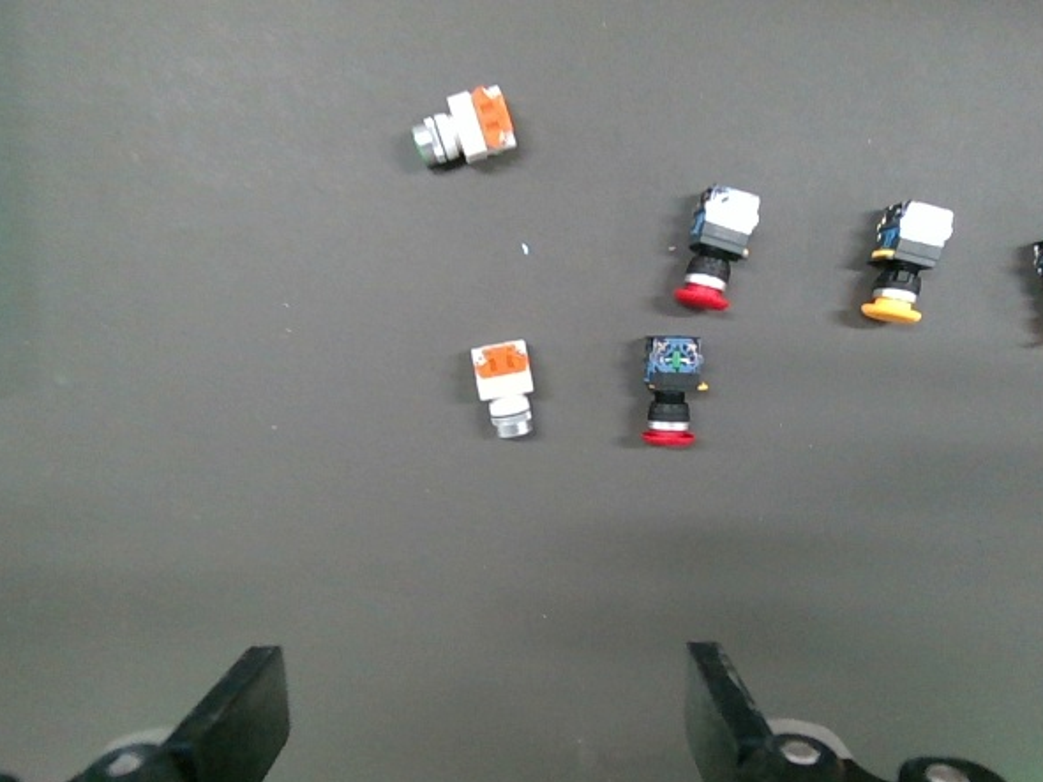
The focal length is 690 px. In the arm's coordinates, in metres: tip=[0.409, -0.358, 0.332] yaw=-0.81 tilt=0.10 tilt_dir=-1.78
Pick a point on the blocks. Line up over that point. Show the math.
Blocks: pixel (468, 131)
Spot straight below the gripper: (490, 438)
Offset right in the picture ≈ -0.007 m
Offset up in the picture ≈ 0.204 m
Picture right, in the arm's axes = (cos(yaw), sin(yaw)) = (cos(-0.81), sin(-0.81)) = (0.689, -0.724)
Picture up, in the arm's axes = (-sin(yaw), cos(yaw)) = (0.724, 0.689)
Move = offset right × picture right + offset up × picture up = -0.007 × (0.689, -0.724) + 0.204 × (0.724, 0.689) = (0.143, 0.146) m
Target = tip + move = (0.409, -0.358) + (0.143, 0.146) = (0.552, -0.212) m
Length of the move = √(0.143² + 0.146²) = 0.204 m
Already lined up (within 0.02 m)? 0.204 ≥ 0.02, so no
